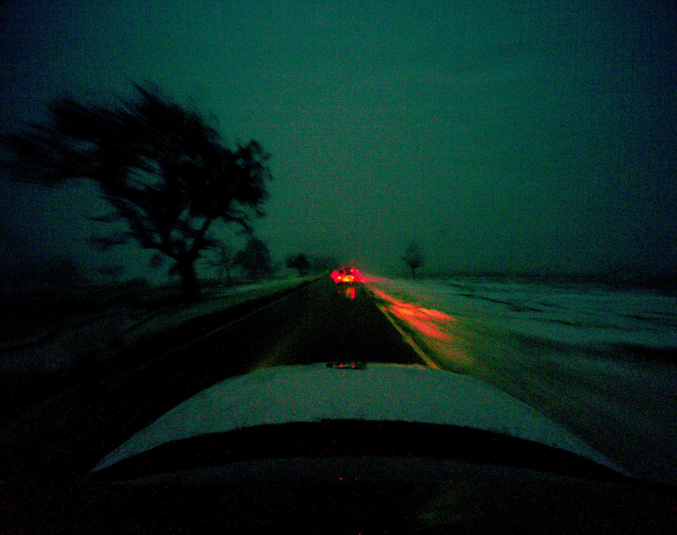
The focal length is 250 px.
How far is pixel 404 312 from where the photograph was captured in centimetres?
830

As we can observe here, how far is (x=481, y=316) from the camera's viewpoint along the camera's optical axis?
297 inches

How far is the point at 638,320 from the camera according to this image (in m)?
7.71

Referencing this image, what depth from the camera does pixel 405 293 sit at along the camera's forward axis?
51.4 ft

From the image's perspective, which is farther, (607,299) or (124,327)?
(607,299)

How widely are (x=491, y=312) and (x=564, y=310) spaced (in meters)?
3.53

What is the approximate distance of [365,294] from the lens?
1446 cm

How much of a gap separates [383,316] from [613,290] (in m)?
21.0

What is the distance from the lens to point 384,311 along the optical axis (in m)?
8.65

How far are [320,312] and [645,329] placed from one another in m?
8.32

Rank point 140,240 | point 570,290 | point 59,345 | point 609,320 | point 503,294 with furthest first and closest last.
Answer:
point 570,290 > point 503,294 > point 140,240 > point 609,320 > point 59,345

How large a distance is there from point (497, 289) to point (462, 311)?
14218 mm

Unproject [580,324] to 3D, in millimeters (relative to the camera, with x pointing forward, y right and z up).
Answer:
(6544, 6124, -1494)

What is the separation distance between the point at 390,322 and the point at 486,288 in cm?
1663

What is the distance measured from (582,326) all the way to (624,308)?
687 centimetres

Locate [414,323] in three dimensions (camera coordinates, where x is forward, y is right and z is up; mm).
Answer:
(6763, 1901, -1521)

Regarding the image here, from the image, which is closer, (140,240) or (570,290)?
(140,240)

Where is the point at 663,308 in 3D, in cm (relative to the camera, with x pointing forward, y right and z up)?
(1042, 1316, -173)

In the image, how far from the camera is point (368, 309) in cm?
925

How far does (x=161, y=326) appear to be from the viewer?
251 inches

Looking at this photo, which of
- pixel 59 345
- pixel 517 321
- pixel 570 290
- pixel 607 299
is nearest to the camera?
pixel 59 345

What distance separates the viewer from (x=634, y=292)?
17328 millimetres

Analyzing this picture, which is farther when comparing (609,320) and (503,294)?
(503,294)
